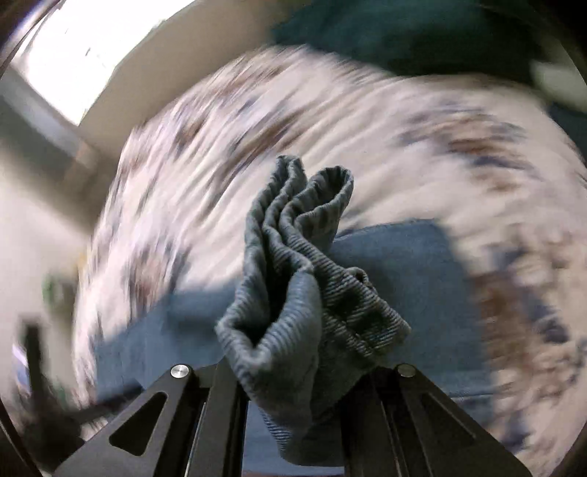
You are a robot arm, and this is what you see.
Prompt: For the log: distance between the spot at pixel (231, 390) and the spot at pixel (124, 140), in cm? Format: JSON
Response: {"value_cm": 191}

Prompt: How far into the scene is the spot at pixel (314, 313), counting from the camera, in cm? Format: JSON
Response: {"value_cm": 7}

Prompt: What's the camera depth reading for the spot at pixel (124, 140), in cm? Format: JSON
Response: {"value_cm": 121}

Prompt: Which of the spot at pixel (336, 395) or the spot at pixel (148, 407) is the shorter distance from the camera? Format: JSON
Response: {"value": "spot at pixel (148, 407)"}

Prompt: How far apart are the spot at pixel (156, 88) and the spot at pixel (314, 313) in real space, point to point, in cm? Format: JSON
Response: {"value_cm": 167}

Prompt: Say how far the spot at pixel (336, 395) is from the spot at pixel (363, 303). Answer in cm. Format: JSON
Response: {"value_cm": 3}

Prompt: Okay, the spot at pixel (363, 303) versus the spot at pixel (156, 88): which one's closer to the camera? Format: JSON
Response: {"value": "spot at pixel (363, 303)"}

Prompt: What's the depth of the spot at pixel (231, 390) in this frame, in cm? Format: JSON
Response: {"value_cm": 6}

